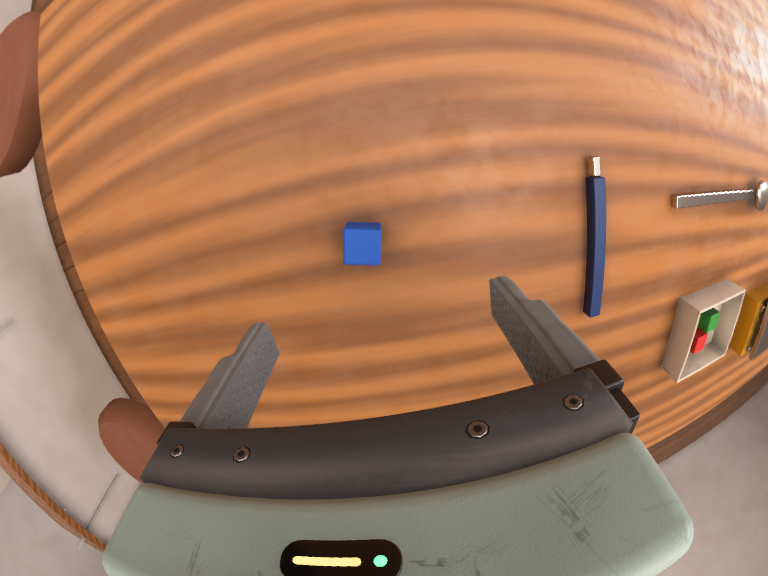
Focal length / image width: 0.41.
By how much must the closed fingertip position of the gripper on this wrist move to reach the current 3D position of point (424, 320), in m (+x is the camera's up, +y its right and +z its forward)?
(-0.017, 0.043, 0.155)

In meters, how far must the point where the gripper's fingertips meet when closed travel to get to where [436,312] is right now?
0.161

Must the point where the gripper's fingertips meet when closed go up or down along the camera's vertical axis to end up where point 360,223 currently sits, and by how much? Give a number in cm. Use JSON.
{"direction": "up", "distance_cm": 6.9}

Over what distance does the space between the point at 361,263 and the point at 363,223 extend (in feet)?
0.117

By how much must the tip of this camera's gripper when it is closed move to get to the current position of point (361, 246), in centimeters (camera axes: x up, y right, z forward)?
(4.8, -1.5, 9.4)

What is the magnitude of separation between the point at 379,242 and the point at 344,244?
0.028 meters

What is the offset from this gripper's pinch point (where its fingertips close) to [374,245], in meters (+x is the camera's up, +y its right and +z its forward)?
(0.048, -0.005, 0.094)

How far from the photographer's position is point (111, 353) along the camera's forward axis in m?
1.293

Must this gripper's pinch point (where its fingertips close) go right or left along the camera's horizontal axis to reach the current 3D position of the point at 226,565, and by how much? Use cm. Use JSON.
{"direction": "left", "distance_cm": 2.3}

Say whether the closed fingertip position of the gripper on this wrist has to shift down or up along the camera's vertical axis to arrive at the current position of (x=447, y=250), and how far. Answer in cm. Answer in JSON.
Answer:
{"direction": "up", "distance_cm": 4.9}

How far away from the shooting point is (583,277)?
0.290 meters

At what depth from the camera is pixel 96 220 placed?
0.837 feet

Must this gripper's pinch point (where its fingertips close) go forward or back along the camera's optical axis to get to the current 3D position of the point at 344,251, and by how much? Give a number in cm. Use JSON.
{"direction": "forward", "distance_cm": 9.6}

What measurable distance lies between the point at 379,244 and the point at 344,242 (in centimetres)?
2.8

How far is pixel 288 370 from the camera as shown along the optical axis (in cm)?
33.2

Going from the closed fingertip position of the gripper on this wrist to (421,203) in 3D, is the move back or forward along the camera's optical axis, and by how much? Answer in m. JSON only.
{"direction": "forward", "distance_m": 0.110}

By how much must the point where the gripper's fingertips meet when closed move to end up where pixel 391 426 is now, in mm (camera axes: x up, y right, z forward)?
(-13, 4, -92)

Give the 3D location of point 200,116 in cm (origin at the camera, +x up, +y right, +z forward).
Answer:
(15.6, -16.7, 22.3)

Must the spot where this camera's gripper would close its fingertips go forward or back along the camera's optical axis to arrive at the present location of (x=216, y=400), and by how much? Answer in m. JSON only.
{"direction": "back", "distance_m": 0.054}

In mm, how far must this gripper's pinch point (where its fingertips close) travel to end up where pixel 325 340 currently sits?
178
